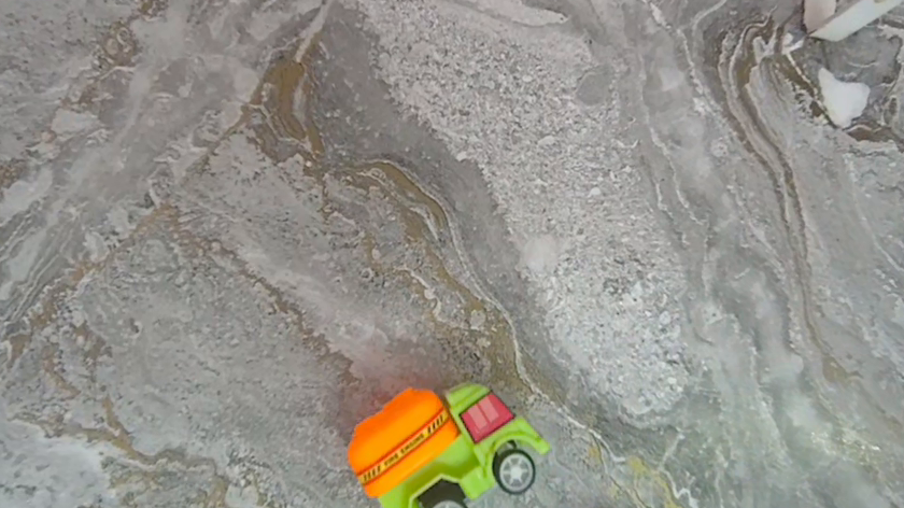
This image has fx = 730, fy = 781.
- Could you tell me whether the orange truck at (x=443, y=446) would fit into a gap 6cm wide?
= Yes.
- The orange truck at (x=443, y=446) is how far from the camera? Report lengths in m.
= 0.197
